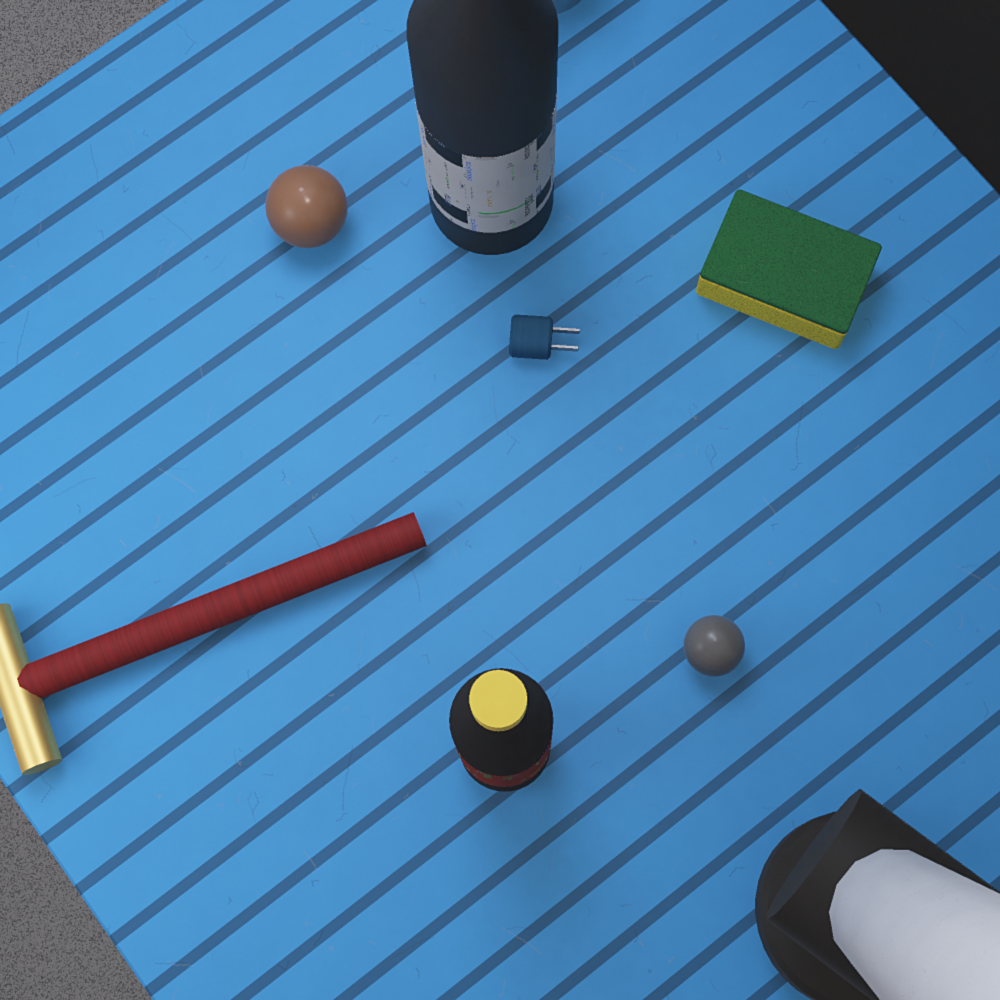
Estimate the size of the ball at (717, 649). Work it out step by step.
Real size ≈ 3.9 cm
Edges: (692, 624), (735, 667)
Size in the image = √((735 − 692)² + (667 − 624)²) = 61 px
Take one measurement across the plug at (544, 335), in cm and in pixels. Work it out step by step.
Real size ≈ 2.9 cm
Edges: (543, 359), (545, 316)
Size in the image = √((545 − 543)² + (359 − 316)²) = 43 px
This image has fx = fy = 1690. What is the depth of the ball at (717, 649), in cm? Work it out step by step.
Depth = focal length × real size ÷ size in the image = 1690 × 3.9 ÷ 61 = 108.0 cm
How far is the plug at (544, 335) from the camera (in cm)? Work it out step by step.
Depth = focal length × real size ÷ size in the image = 1690 × 2.9 ÷ 43 = 114.0 cm
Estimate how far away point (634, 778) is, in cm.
110.0
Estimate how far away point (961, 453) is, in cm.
114.9
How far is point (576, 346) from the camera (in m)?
1.157
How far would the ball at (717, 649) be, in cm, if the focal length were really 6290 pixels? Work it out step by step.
Depth = focal length × real size ÷ size in the image = 6290 × 3.9 ÷ 61 = 402.1 cm
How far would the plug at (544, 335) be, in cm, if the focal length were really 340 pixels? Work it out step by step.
Depth = focal length × real size ÷ size in the image = 340 × 2.9 ÷ 43 = 22.9 cm
